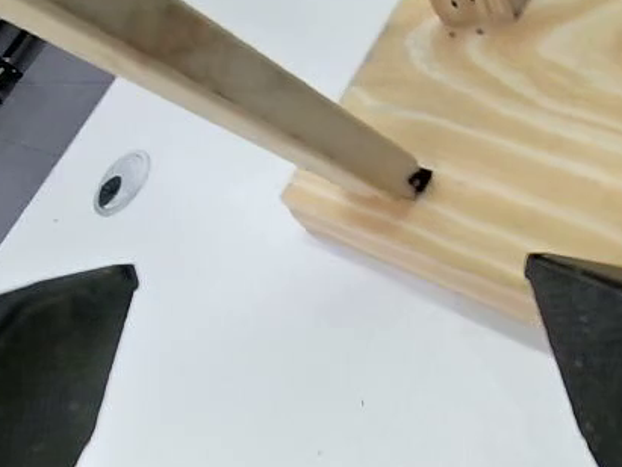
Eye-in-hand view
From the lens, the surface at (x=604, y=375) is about 2.8 in away.
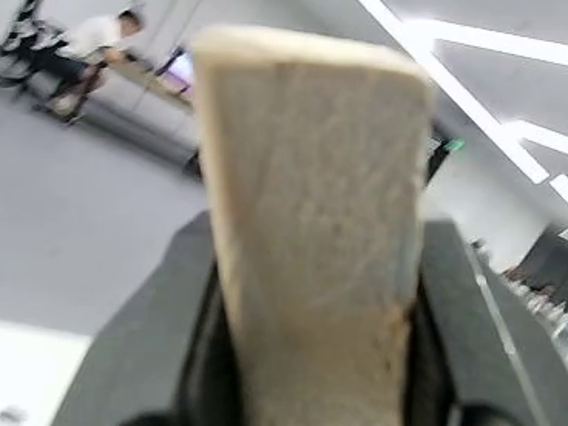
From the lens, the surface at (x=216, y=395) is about 2.5 in away.
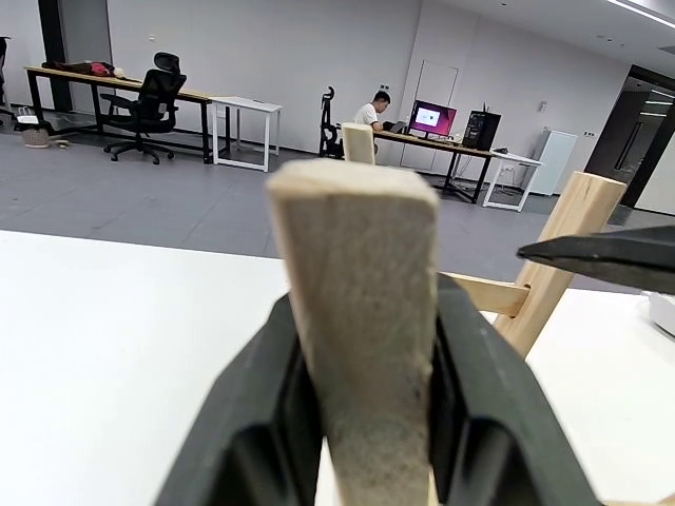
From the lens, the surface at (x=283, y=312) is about 2.8 in away.
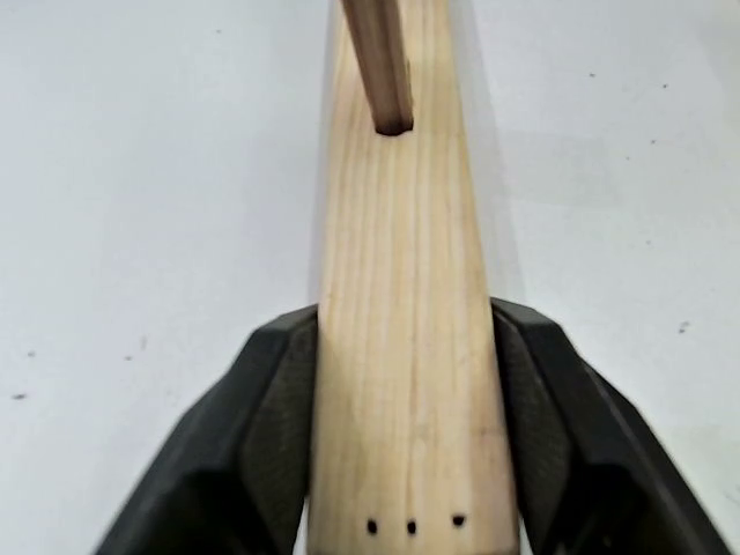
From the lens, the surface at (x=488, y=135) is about 5.3 in away.
